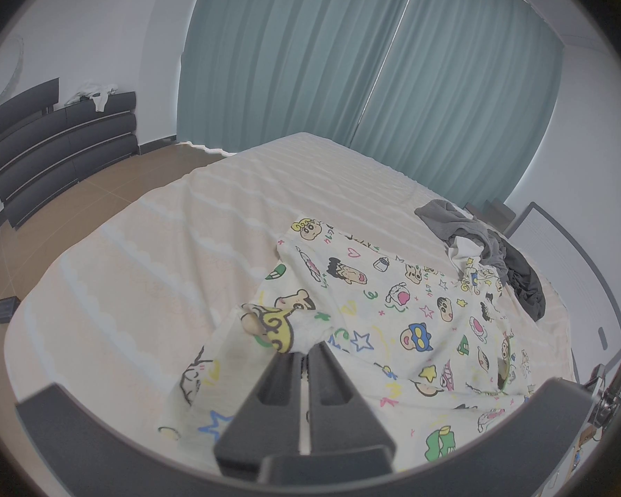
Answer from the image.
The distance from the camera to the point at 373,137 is 1.195 m.
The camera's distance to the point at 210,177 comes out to 0.320 m.
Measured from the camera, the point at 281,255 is 0.221 m away.
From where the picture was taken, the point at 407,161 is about 1.254 m away.
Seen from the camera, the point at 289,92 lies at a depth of 1.080 m.
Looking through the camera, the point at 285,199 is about 0.342 m away.
